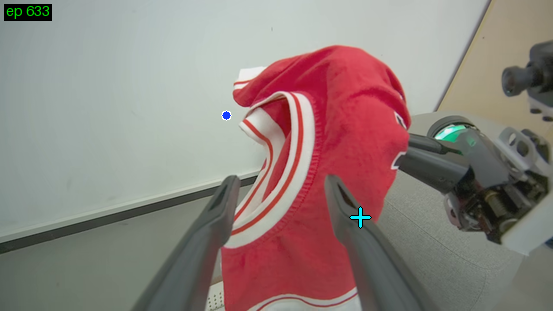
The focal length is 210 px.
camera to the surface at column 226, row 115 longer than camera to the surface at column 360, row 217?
Yep
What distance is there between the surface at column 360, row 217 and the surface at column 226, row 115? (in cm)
Approx. 69.8 cm
